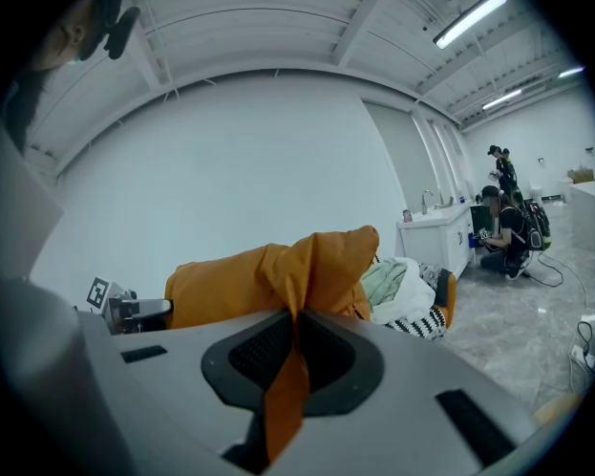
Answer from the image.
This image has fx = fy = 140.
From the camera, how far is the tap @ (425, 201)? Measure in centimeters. 134.4 cm
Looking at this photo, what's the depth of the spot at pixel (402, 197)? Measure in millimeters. 1336 mm
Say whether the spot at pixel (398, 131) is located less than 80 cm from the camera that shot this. no
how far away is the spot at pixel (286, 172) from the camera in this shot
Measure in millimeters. 1058 mm
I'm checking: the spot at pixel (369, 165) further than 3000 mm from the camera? no
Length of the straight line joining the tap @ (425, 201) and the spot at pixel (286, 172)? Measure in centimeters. 162.7 cm
